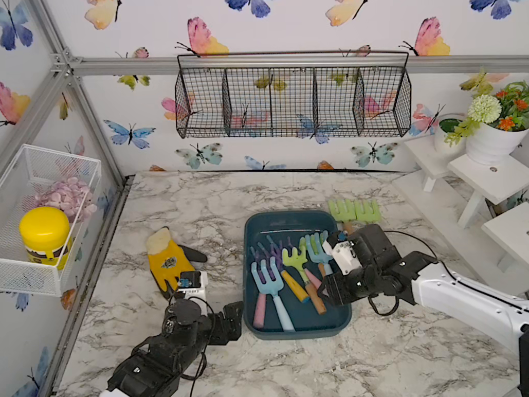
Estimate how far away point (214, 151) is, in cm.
121.8
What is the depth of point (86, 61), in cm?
95.0
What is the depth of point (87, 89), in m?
1.024
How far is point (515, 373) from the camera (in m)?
0.859
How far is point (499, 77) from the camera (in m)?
1.008
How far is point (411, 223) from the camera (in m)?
1.129
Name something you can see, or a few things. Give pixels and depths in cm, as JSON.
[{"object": "yellow lidded jar", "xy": [44, 229], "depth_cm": 64.5}, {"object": "artificial flowers", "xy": [511, 108], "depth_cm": 84.3}, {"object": "white stepped wooden shelf", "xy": [507, 246], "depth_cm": 88.2}, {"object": "pink items bag", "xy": [73, 196], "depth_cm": 70.5}, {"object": "small white pot", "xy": [454, 148], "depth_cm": 102.4}, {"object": "white flower pot", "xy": [491, 144], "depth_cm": 89.4}]
